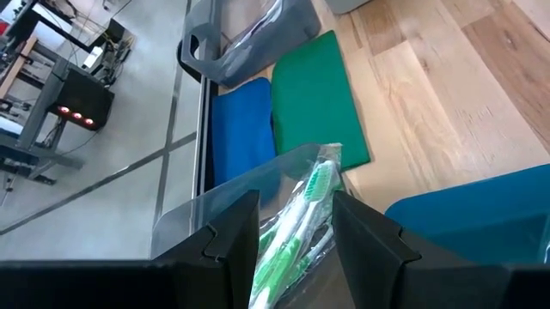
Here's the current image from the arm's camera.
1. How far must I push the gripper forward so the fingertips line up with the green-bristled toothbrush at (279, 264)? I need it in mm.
79 mm
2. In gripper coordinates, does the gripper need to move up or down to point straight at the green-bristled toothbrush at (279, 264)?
down
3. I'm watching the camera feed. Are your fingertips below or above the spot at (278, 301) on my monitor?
above
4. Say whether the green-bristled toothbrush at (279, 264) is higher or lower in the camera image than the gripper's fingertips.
lower
